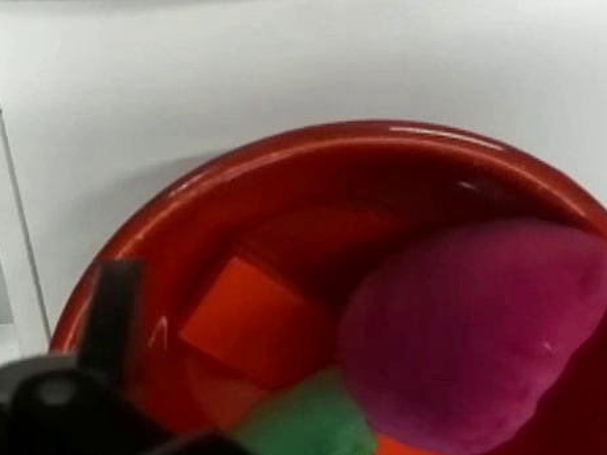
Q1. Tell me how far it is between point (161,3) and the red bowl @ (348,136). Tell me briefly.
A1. Straight-line distance, point (161,3) to the red bowl @ (348,136): 7.5 centimetres.

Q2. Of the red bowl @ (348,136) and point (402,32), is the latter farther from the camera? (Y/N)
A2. Y

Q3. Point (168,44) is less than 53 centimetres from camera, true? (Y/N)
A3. Y

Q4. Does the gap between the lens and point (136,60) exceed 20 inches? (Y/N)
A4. N

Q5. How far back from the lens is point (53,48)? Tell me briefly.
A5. The distance from the camera to point (53,48) is 26.0 centimetres.

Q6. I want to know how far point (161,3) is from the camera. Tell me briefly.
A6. The range from the camera to point (161,3) is 26.1 centimetres.

